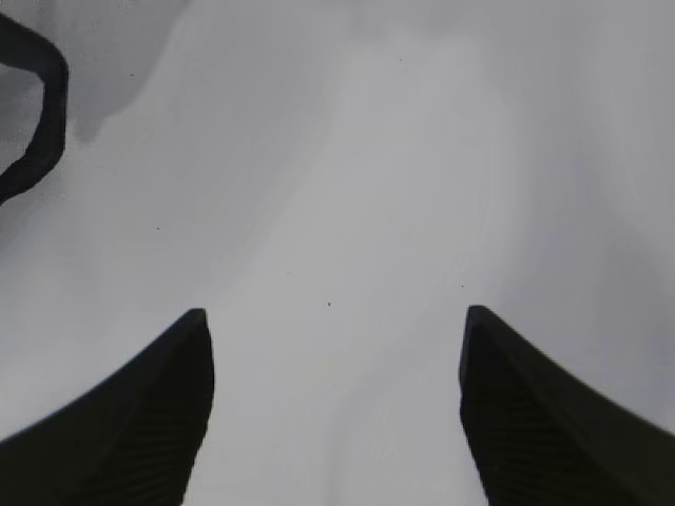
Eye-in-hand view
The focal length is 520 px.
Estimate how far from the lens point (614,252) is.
It's roughly 37.3 cm from the lens.
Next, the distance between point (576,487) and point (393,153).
Roughly 31.3 cm.
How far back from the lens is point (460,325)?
36.2 cm, roughly.
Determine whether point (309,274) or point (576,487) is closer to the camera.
It's point (576,487).
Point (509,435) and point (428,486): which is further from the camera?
It's point (428,486).
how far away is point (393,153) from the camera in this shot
I'd estimate 36.8 cm.
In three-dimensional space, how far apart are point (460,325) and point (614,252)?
My estimate is 12.3 cm.
